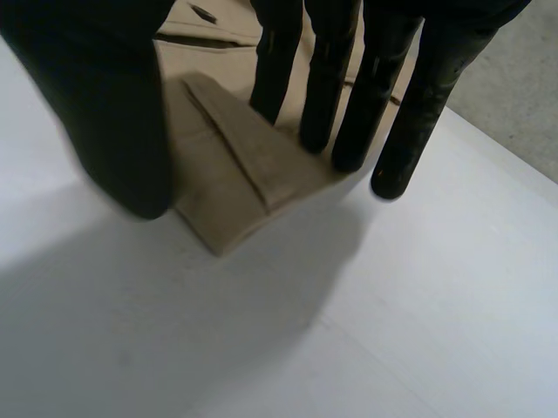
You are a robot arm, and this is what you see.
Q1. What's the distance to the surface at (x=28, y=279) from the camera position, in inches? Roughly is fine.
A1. about 3 inches

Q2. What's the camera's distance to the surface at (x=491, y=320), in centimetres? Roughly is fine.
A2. about 17 centimetres

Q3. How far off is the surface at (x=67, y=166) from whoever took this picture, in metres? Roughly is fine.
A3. about 0.12 metres

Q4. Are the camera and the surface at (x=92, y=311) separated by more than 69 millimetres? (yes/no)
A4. yes

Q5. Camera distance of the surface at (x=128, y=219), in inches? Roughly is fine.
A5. about 4 inches

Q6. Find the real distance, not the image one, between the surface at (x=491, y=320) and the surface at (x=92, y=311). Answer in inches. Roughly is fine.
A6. about 7 inches

